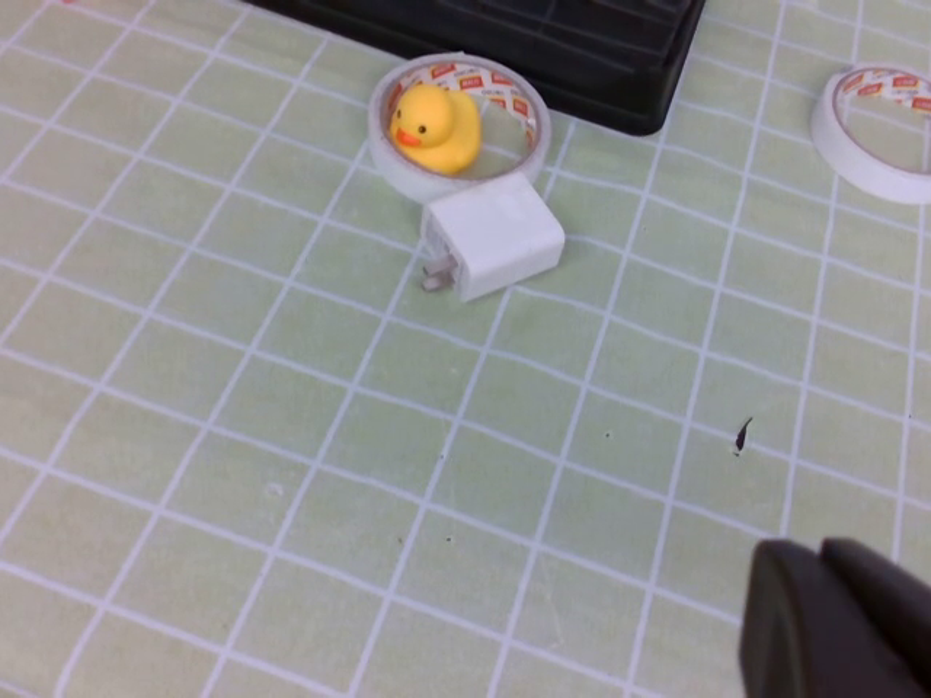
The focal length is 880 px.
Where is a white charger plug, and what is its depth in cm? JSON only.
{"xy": [493, 237], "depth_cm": 39.9}
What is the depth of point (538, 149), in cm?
44.4
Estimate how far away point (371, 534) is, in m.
0.351
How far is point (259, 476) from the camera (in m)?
0.357
